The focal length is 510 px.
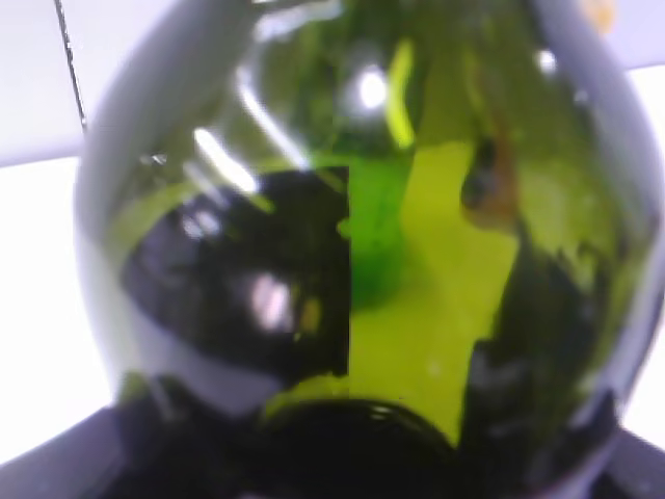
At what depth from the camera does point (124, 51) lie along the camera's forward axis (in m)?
0.385

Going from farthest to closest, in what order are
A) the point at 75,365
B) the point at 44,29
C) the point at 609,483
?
the point at 44,29
the point at 75,365
the point at 609,483

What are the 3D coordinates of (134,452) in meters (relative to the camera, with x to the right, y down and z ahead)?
(-0.028, 0.030, 0.072)

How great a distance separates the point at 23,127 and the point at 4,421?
0.826 feet

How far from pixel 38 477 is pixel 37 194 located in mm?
314

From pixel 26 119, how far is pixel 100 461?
376mm

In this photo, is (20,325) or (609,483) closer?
(609,483)

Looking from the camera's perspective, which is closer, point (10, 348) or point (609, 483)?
point (609, 483)

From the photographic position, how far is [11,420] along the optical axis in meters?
0.198

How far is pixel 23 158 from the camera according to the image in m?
0.388

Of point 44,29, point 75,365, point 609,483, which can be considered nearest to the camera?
point 609,483

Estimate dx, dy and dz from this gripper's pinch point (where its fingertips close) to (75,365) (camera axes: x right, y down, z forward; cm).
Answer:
(-11.6, 2.5, 10.5)

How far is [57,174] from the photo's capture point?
35.5cm

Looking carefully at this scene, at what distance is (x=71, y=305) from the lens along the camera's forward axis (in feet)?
0.843

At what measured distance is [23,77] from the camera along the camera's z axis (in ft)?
1.164

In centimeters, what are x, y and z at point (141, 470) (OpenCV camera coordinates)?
(-2.7, 3.3, 7.2)

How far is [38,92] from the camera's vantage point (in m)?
0.365

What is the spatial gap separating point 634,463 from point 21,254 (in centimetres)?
30.1

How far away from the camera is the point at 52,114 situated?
0.378m

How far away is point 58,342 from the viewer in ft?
0.771

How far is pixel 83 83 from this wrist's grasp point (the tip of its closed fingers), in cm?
34.9

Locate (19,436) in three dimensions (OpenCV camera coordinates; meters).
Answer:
(-0.119, 0.076, 0.193)

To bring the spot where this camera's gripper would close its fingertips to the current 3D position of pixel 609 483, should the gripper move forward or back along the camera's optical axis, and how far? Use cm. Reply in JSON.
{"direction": "back", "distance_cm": 5.6}

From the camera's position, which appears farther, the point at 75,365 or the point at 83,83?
the point at 83,83

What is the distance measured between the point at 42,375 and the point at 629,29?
2.185 ft
